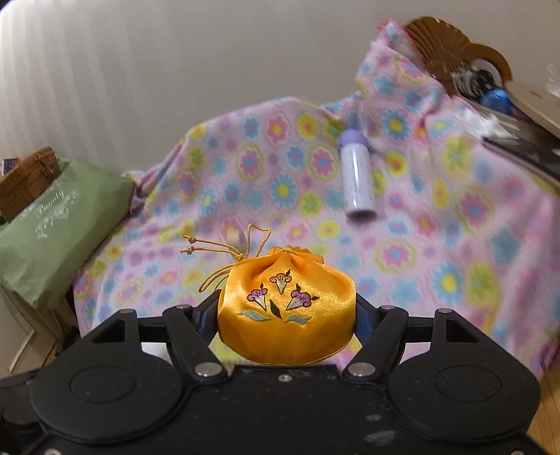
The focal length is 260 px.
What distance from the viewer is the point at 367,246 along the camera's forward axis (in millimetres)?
429

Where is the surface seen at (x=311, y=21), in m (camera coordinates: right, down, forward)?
(0.055, -0.488, 0.460)

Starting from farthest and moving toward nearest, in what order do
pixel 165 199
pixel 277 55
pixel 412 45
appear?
pixel 165 199, pixel 277 55, pixel 412 45

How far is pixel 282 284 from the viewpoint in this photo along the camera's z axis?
0.11 metres

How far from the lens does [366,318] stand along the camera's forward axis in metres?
0.10

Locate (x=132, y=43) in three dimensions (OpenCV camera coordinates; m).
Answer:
(-0.431, -0.524, 0.486)

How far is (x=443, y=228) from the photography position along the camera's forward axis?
0.36m

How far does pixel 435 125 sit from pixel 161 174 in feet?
2.17

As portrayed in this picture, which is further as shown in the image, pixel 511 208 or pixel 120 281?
pixel 120 281

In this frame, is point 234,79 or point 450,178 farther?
point 234,79

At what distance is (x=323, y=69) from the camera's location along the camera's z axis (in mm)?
520

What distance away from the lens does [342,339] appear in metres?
0.10

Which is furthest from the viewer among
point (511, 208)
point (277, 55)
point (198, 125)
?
point (198, 125)

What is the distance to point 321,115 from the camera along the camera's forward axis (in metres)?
0.54

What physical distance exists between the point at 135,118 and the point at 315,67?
0.51 meters

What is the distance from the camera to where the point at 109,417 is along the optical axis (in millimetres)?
33

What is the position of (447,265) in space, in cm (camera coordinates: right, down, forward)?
(22.8, 4.8, 32.2)

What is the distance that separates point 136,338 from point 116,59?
82.2 cm

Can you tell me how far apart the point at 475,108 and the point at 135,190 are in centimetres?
84.8

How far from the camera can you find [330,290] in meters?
0.11

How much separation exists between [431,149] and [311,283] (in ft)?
1.25

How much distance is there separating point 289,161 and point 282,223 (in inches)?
5.43
